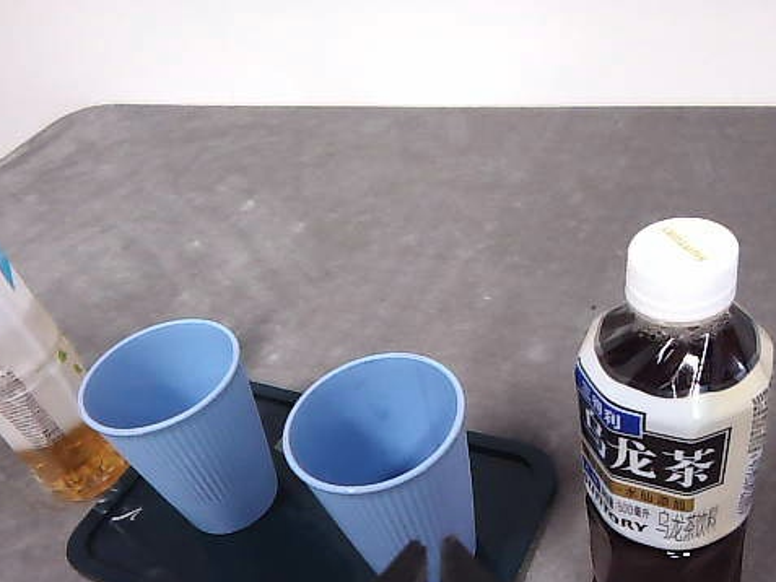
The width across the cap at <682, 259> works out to 2.8 cm.
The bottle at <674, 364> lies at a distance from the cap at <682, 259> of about 3.0 cm.
